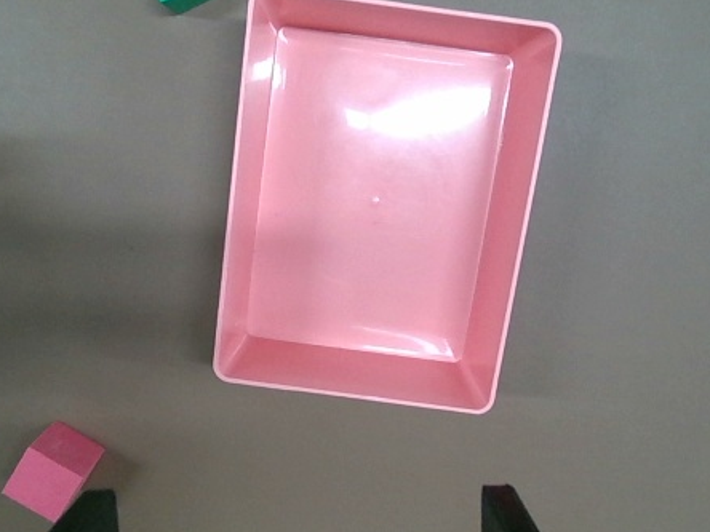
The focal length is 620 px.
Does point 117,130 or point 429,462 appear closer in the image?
point 117,130

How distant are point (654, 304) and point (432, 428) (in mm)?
255

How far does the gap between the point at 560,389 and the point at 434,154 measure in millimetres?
272

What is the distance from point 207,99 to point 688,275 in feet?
1.630

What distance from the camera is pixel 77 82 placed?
576 mm

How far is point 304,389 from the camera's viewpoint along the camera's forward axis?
0.531 meters

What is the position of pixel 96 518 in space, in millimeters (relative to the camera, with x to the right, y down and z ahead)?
(-57, 56, 135)

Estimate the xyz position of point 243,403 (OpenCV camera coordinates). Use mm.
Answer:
(-115, 142, 637)

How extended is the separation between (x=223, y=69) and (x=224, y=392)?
1.049 ft

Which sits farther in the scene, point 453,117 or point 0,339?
point 0,339

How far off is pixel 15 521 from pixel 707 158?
31.81 inches

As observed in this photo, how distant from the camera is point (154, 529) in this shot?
2.181ft

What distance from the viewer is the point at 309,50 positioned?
56.9 cm

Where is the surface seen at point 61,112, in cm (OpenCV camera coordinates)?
(-28.0, -14.6, 58.1)

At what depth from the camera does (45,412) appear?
0.639 m

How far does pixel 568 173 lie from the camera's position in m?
0.594

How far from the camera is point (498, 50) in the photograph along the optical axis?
559mm

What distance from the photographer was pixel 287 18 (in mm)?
537

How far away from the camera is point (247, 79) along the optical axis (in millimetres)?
486

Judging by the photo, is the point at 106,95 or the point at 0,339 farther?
the point at 0,339

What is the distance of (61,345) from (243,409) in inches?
7.80
